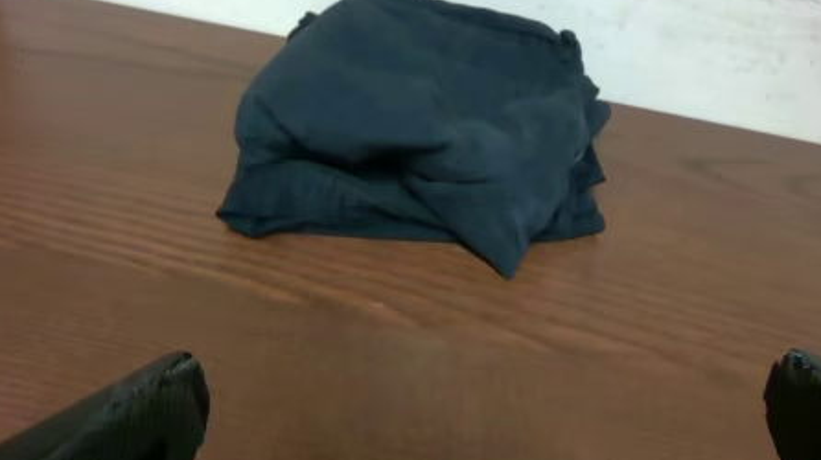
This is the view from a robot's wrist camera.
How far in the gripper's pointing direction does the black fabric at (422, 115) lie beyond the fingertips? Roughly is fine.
approx. 25 cm
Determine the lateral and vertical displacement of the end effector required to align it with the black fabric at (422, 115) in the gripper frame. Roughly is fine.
left 4 cm; down 5 cm
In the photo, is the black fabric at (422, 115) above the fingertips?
yes
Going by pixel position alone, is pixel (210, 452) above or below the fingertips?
below
